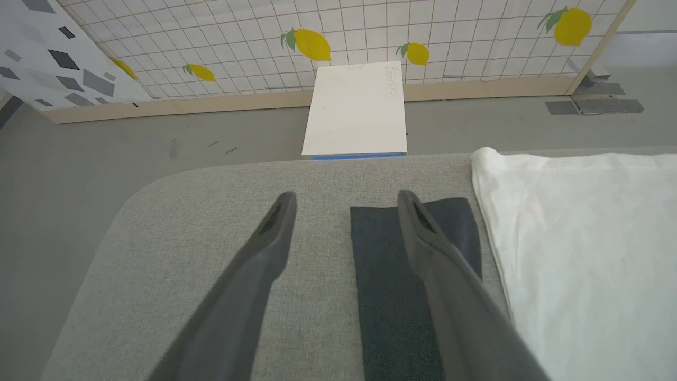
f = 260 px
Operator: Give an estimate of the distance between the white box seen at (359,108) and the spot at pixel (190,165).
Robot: Best guess: 560mm.
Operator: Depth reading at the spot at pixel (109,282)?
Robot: It's roughly 248mm from the lens.
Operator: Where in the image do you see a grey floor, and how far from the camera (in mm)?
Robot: (79,154), 934mm
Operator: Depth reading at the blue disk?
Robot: No blue disk in view, so I can't say.
